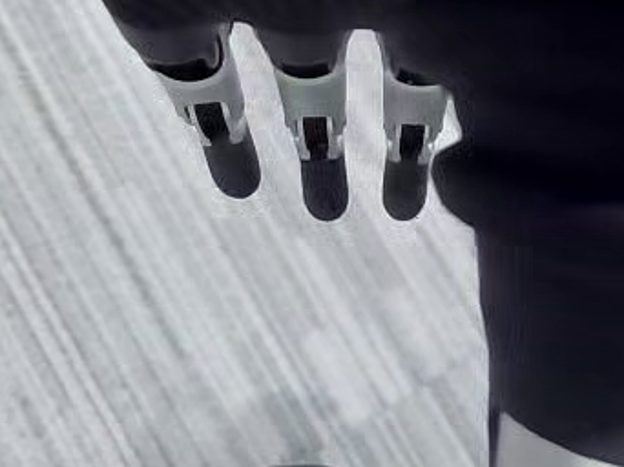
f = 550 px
The spot at (168, 234) sits 23.4 inches from the camera.
The spot at (389, 347) sits 22.9 inches from the camera.
The spot at (62, 42) sits 25.4 inches from the camera.
The spot at (343, 241) sits 24.2 inches from the camera.
The spot at (287, 57) sits 5.1 inches from the camera.
